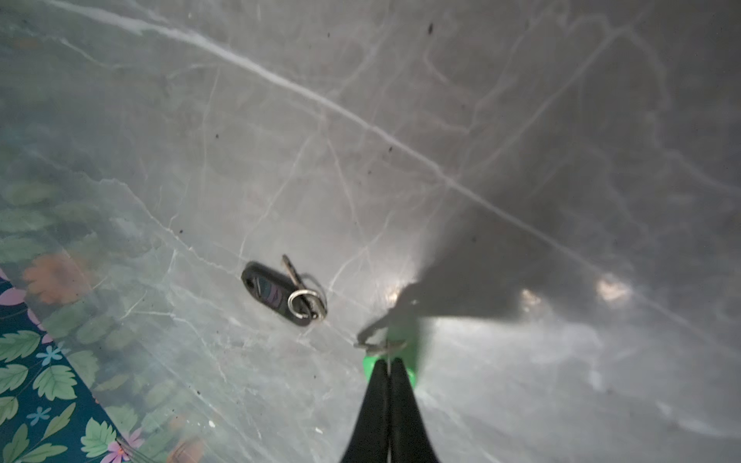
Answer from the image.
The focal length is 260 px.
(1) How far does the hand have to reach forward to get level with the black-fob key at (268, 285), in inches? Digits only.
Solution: 1.9
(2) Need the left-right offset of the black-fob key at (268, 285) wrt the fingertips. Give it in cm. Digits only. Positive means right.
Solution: -6.2
